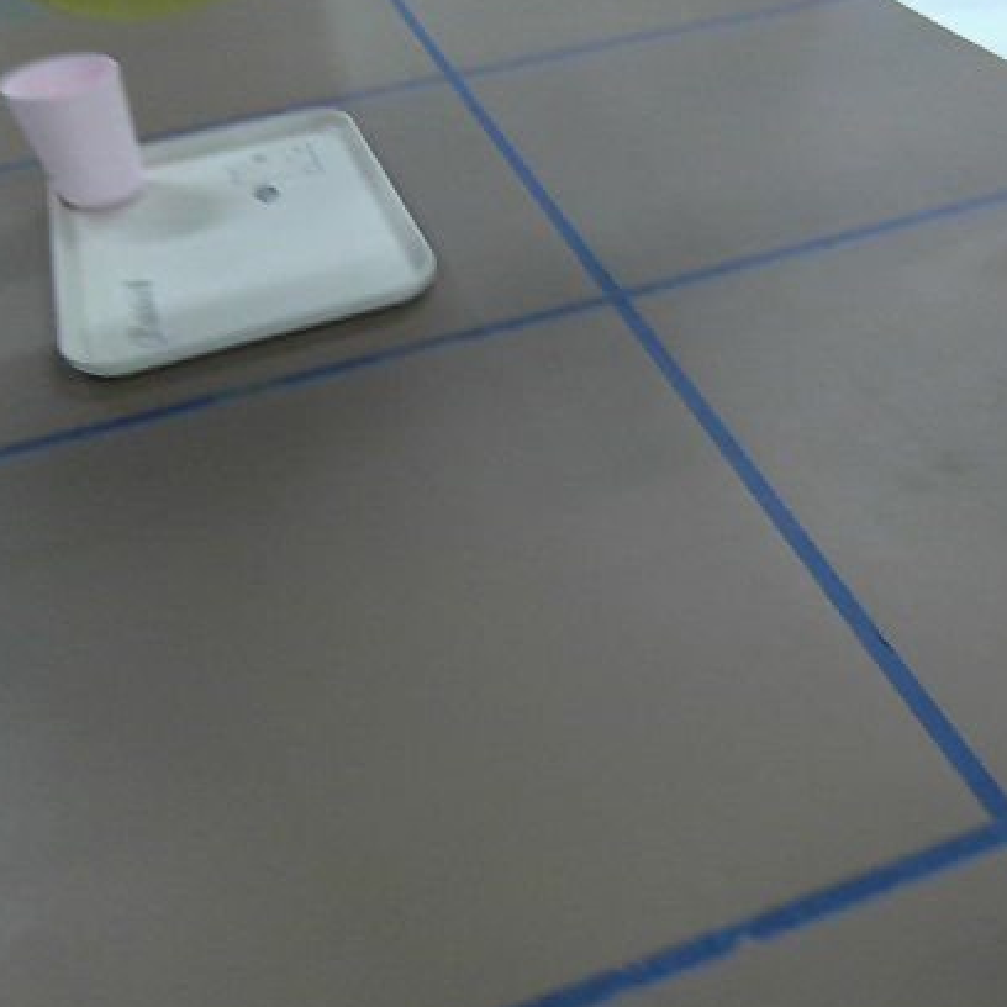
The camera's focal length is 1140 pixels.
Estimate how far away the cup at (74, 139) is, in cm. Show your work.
Real size ≈ 10.9 cm
Opposite edges: (54, 58), (91, 209)
Size in the image = √((91 − 54)² + (209 − 58)²) = 155 px
Depth = focal length × real size ÷ size in the image = 1140 × 10.9 ÷ 155 = 80.2 cm
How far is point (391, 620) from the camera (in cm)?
49.3
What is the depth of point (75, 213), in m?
0.81
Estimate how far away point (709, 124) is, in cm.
85.7
